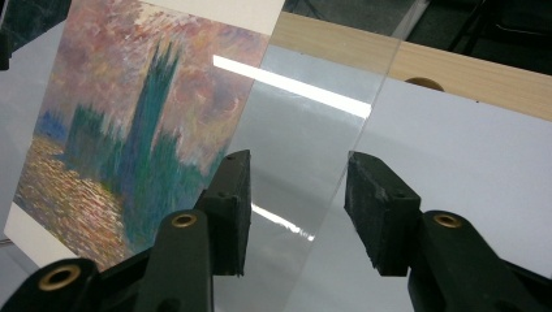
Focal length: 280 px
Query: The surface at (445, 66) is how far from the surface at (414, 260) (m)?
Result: 0.357 meters
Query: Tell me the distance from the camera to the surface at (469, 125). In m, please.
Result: 0.276 meters
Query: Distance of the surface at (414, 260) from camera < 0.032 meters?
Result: no
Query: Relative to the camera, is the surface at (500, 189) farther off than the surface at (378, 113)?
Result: no
